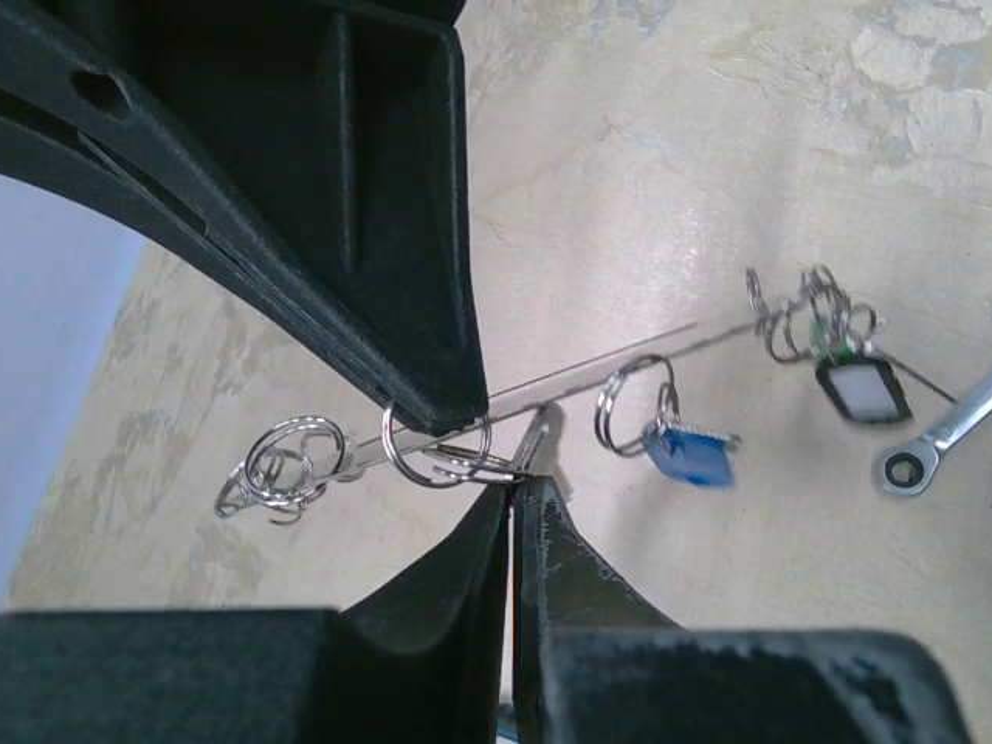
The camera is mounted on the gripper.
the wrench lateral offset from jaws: 14 cm to the right
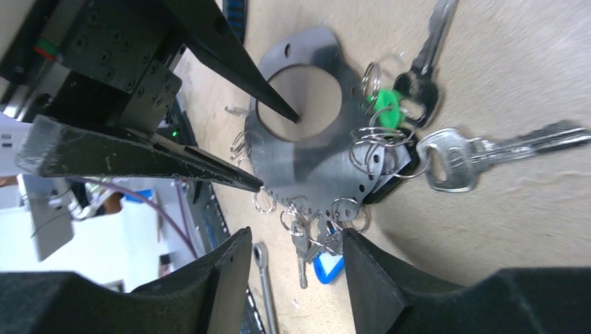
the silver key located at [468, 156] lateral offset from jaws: 6 cm to the right
